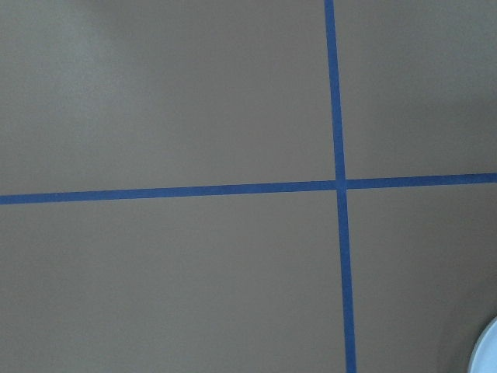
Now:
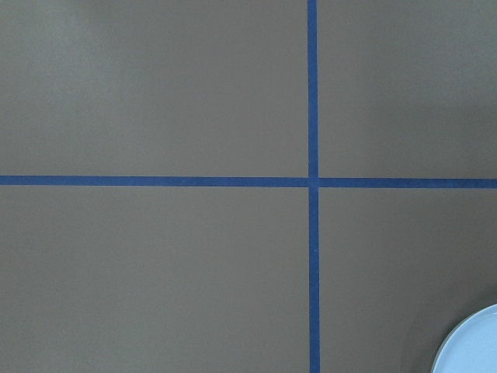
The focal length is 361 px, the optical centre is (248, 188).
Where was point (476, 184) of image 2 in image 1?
out of view
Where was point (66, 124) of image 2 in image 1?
[94, 140]
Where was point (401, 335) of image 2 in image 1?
[436, 332]
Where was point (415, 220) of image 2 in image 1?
[445, 217]
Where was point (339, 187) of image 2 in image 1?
[367, 188]
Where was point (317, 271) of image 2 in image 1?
[349, 273]
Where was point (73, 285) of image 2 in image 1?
[109, 297]
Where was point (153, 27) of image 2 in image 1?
[173, 40]
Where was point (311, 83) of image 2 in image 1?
[332, 86]
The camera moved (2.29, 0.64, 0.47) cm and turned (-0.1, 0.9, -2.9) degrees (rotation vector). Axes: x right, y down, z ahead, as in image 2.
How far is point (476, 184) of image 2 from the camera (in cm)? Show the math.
Match in image 1: out of view, so can't triangulate
Estimated depth ≈ 35.9 cm
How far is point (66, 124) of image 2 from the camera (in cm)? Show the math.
Match in image 1: (94, 140)
Lens distortion: small
With the camera's turn undone = (94, 140) rotated by (0.1, -0.9, 2.9) degrees = (90, 131)
Parallax in x = 90 - 66 = 24 px
Pixels from centre = 90 - 248 = -158 px
Depth = (focal length · move right - pixels from centre · move ahead) / parallax = (361 · 2.29 - (-158) · 0.47) / 24 = (826.69 - (-74.26)) / 24 = 900.95 / 24 = 37.5 cm
